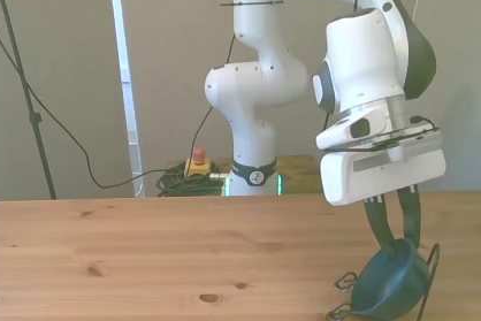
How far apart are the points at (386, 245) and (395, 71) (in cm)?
23.6
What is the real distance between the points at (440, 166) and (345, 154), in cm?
17.3
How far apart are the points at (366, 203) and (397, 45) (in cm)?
24.9
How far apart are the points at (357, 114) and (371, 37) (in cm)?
9.8
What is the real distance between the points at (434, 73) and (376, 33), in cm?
15.5
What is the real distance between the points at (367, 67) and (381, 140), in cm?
9.9
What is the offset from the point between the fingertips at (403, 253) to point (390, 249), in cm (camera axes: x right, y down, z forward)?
-2.8, -0.8, -2.2
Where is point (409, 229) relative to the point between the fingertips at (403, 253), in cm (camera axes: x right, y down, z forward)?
1.1, -3.5, 0.5
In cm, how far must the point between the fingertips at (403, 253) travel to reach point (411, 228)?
3.9
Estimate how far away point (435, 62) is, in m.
0.68
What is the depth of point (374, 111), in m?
0.60
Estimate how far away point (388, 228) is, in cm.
63.5
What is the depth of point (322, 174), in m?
0.63
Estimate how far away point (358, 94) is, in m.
0.61
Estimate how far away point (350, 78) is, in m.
0.61
